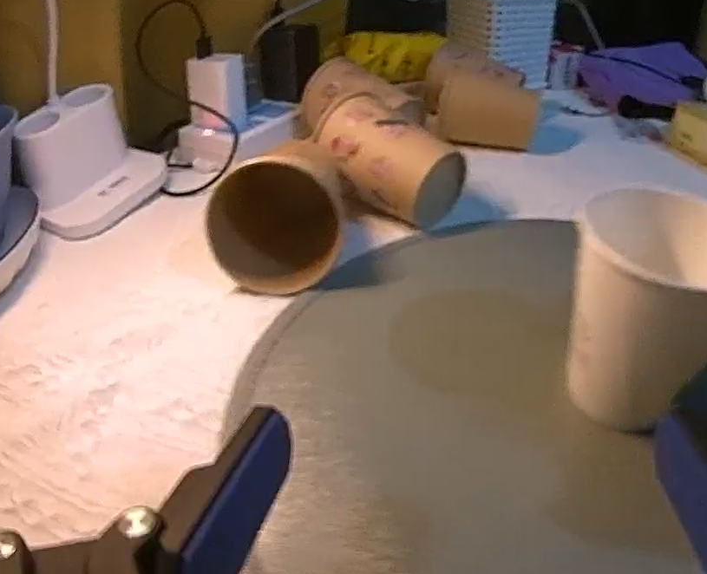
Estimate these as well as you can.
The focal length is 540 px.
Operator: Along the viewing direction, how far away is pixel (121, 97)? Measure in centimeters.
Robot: Around 39.4 centimeters.
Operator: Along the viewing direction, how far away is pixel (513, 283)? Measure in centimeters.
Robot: Around 27.7 centimeters.
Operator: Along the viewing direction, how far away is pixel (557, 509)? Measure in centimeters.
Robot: Around 16.9 centimeters.
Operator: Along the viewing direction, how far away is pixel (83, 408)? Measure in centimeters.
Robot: Around 21.7 centimeters.
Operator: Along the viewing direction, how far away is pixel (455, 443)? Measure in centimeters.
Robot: Around 19.7 centimeters.
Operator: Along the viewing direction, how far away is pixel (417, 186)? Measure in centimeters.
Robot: Around 29.9 centimeters.
